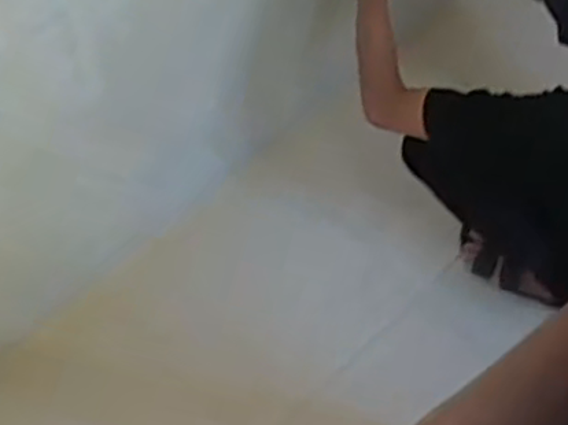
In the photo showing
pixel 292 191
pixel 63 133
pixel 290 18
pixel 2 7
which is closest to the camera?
pixel 2 7

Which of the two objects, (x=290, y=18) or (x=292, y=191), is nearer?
(x=290, y=18)

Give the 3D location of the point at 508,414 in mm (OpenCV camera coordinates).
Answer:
(109, 98, 398)

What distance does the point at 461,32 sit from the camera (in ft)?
4.885

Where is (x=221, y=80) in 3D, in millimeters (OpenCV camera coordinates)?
(-95, -208, 1355)

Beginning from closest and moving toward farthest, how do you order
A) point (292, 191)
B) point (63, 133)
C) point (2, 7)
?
point (2, 7)
point (63, 133)
point (292, 191)

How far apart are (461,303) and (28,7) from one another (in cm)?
88.0

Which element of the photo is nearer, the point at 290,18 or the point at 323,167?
the point at 290,18

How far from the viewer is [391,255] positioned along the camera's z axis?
4.928ft

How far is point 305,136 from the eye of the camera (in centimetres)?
147.9

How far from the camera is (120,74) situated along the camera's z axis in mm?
1223

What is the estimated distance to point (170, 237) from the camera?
1356mm

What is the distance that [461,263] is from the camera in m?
1.514

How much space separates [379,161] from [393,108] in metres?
0.385

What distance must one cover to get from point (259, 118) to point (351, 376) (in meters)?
0.464

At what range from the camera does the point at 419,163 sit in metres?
1.200

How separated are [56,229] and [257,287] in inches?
13.40

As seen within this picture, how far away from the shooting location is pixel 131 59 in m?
1.228

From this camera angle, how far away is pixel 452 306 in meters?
1.503

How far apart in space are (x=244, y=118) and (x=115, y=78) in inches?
10.18

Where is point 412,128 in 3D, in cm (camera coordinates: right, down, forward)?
(17.8, -11.7, 115.7)

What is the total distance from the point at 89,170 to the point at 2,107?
0.624ft

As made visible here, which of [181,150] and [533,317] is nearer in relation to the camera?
[181,150]
